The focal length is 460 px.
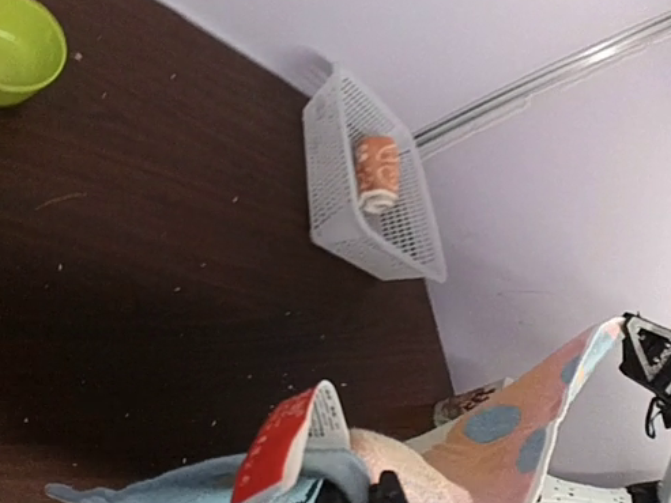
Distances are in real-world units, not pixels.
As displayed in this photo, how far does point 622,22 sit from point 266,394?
3.248 feet

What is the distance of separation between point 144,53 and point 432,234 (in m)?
0.52

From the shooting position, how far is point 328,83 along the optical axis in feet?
2.34

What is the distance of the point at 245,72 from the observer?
67.5 cm

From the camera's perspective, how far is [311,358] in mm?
547

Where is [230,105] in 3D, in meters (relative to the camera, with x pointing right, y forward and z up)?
(-0.147, 0.608, 0.204)

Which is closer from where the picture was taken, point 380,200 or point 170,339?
point 170,339

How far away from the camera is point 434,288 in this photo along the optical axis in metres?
0.99

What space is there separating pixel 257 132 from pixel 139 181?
24.6 cm

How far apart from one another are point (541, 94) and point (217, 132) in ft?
2.45

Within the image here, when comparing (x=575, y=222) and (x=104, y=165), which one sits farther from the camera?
(x=575, y=222)

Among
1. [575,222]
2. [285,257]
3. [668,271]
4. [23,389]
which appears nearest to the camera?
[23,389]

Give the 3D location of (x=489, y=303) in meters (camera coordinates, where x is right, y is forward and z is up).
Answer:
(0.320, 0.913, -0.109)

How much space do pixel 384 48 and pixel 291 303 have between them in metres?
0.51

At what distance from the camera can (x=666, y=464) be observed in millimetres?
632

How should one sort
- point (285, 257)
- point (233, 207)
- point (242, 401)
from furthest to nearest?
point (285, 257) > point (233, 207) > point (242, 401)

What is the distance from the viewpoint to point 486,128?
996 millimetres

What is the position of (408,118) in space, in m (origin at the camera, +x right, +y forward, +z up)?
(0.165, 1.000, 0.301)

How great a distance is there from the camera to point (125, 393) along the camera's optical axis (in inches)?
13.22

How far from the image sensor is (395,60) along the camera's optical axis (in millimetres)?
814

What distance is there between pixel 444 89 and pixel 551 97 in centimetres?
25.3

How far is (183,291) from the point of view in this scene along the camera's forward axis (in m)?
0.43

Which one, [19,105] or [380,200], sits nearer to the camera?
[19,105]
